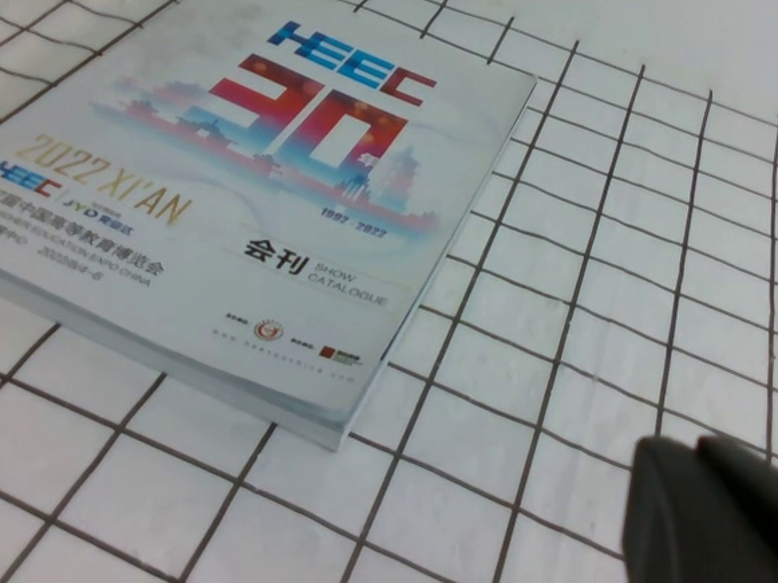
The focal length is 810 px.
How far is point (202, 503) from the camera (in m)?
0.282
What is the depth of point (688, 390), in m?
0.361
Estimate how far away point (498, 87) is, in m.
0.493
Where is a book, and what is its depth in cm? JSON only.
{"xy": [237, 181], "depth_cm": 38.0}
